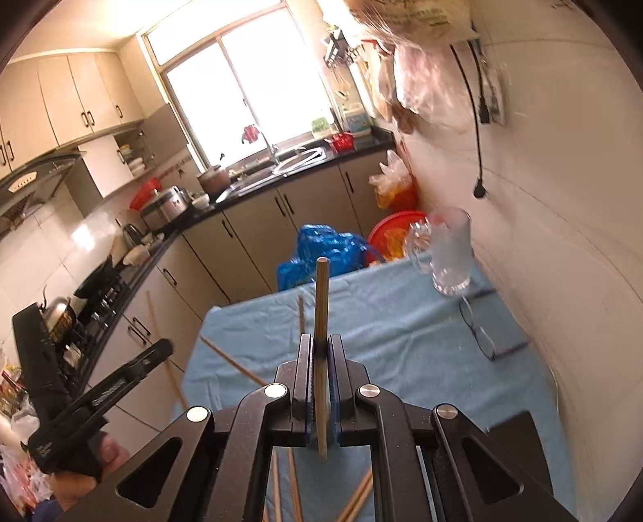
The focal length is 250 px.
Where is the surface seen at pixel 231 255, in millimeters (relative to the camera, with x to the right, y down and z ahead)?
(-602, -42, 1613)

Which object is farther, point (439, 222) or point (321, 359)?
point (439, 222)

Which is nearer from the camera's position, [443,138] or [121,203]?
[443,138]

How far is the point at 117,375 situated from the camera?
0.379ft

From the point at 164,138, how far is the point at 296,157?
1.123m

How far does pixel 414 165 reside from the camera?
3.476ft

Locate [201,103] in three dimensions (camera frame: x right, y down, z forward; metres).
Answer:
(-0.940, -1.274, 1.546)

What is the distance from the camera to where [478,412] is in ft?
0.841

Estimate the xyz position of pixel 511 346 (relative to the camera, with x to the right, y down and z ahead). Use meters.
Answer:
(0.314, 0.135, 0.307)

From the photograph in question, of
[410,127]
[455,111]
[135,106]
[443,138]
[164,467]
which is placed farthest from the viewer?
[135,106]

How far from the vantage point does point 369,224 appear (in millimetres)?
1512

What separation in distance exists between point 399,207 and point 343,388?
120.4cm

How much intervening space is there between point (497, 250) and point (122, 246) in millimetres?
2137

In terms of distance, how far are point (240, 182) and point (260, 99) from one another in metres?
0.680

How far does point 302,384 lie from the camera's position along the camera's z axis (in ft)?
0.267

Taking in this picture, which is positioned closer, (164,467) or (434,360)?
(164,467)

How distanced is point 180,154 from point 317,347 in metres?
2.126

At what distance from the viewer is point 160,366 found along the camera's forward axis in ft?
3.235

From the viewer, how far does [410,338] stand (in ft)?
1.321

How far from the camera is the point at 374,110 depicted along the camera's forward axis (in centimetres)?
121.2

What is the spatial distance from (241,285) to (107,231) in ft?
3.775

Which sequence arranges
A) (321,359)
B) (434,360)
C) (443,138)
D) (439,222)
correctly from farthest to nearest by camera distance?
1. (443,138)
2. (439,222)
3. (434,360)
4. (321,359)

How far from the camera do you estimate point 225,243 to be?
1.558 m
